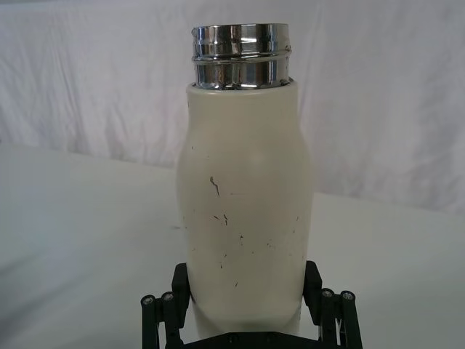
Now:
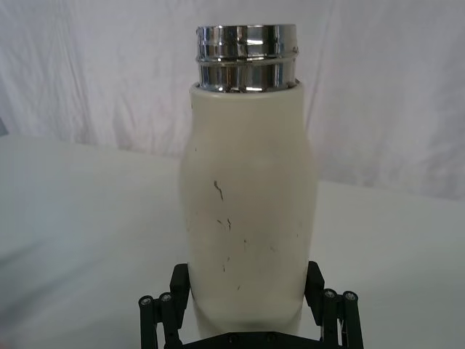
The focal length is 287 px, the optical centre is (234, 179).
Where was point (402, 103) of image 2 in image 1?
[388, 115]
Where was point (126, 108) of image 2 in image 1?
[118, 118]
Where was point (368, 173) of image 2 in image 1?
[356, 182]
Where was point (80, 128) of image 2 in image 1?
[73, 136]
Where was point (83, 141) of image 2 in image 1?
[76, 149]
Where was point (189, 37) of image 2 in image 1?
[180, 49]
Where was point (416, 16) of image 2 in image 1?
[399, 33]
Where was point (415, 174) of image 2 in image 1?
[401, 184]
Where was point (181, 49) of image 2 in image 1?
[173, 61]
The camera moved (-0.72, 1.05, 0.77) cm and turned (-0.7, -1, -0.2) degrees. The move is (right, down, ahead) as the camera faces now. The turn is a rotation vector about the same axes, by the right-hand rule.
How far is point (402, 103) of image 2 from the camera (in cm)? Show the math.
In image 1: (388, 115)
Lens distortion: small
Without the rotation = (388, 115) rotated by (0.7, 1, 0.2) degrees = (395, 111)
Shift in y = 111 - 103 = 8 px, too small to triangulate
Depth by eye ≈ 43.1 cm
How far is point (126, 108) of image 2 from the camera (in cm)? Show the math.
In image 1: (118, 118)
Lens distortion: small
Without the rotation = (118, 118) rotated by (0.7, 1, 0.2) degrees = (124, 114)
Shift in y = 114 - 108 = 6 px, too small to triangulate
Depth by eye ≈ 63.2 cm
